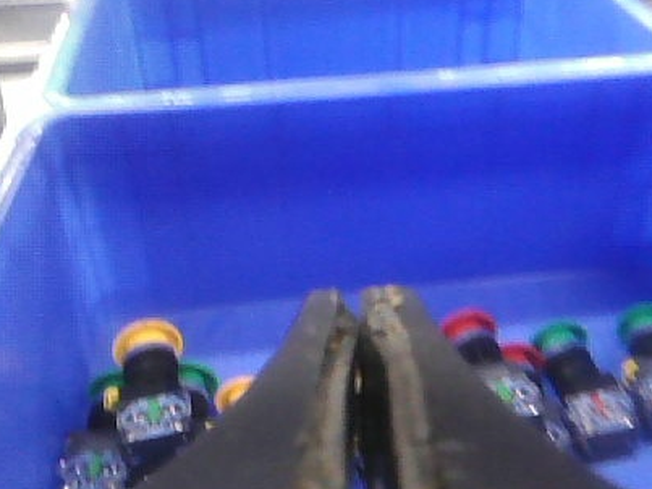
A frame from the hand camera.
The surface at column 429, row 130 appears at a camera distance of 49.4 cm.
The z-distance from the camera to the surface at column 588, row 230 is 55.3 cm.
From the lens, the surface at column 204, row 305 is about 55.8 cm away.
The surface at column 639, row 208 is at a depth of 54.5 cm.
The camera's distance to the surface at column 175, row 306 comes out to 55.7 cm.
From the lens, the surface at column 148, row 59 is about 78.8 cm away.
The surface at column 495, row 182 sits 52.3 cm from the camera.
